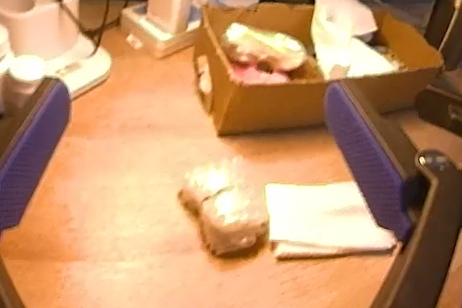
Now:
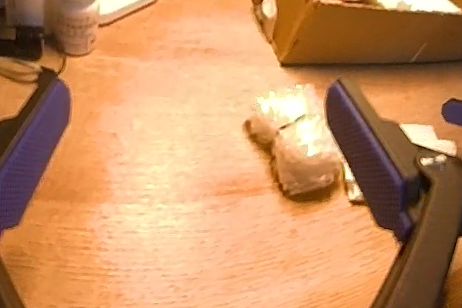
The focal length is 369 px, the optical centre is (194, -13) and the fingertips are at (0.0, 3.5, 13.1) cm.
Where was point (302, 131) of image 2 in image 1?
[220, 203]
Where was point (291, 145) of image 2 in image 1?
[211, 215]
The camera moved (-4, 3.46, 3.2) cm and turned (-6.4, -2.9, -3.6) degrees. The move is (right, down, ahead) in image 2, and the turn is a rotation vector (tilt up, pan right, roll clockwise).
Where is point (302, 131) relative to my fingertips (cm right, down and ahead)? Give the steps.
Same point in image 1: (220, 203)
Lens distortion: too large to triangulate
Estimated depth ≈ 18.6 cm
Right of the camera ≈ 6.0 cm
Down from the camera ≈ 8.0 cm
Offset = (right, down, depth) − fingertips = (6.0, 8.0, 18.6) − (0.0, 3.5, 13.1) = (6.0, 4.5, 5.5) cm
If I closed now, would that point be between the fingertips? no
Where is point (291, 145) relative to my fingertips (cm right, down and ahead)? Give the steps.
Same point in image 1: (211, 215)
Lens distortion: too large to triangulate
Estimated depth ≈ 18.5 cm
Right of the camera ≈ 5.3 cm
Down from the camera ≈ 8.8 cm
Offset = (right, down, depth) − fingertips = (5.3, 8.8, 18.5) − (0.0, 3.5, 13.1) = (5.3, 5.3, 5.4) cm
If I closed now, would that point be between the fingertips? no
